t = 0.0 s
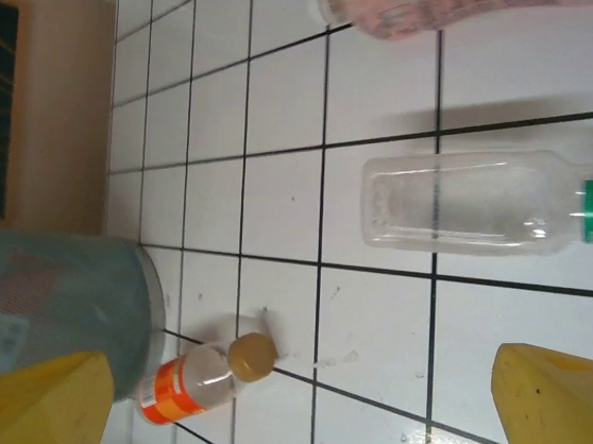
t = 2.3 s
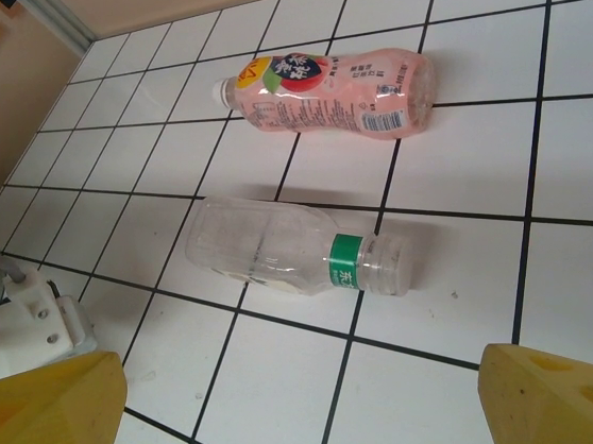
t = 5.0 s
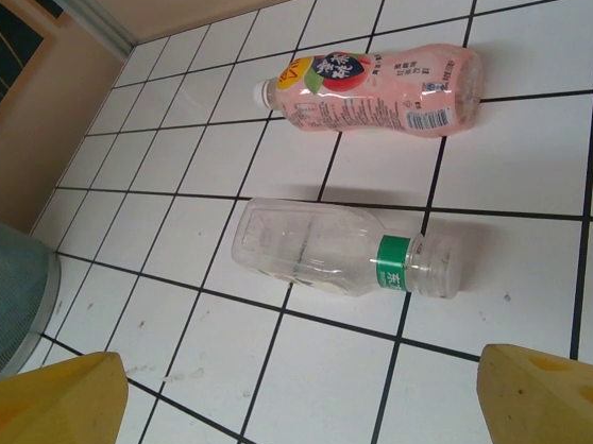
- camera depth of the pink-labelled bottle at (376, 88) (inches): 12.9
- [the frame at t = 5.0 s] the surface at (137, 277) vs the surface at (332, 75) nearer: surface at (332, 75)
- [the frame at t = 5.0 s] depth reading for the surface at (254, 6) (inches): 24.2
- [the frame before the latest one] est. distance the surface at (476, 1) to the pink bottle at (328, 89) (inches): 6.9
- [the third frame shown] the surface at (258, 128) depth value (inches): 18.5
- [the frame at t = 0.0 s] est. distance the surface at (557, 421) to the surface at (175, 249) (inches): 18.2
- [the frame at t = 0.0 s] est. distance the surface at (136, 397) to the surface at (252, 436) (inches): 4.9
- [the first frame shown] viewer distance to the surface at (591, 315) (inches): 9.2
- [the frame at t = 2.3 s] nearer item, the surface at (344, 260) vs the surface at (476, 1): surface at (344, 260)
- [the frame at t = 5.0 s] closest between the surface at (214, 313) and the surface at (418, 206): surface at (418, 206)
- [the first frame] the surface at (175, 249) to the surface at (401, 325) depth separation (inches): 7.4
